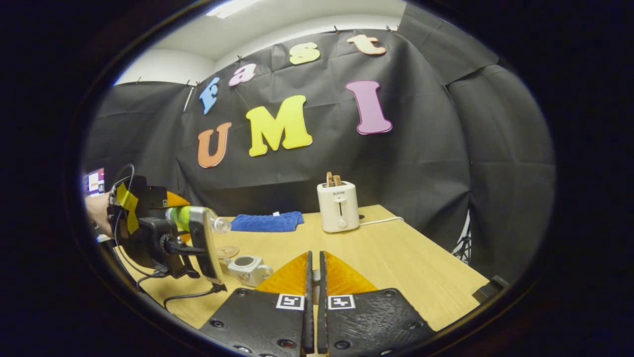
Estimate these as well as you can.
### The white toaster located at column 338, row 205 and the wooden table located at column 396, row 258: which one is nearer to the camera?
That's the wooden table.

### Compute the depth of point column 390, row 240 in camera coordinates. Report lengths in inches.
The depth is 15.4 inches.

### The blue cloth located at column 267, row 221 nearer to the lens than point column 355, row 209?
Nope

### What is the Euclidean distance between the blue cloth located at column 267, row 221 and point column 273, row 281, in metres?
I get 0.620 metres.

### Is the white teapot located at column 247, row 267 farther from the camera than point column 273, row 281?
Yep

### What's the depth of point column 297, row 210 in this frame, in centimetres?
That's 81.8 centimetres.

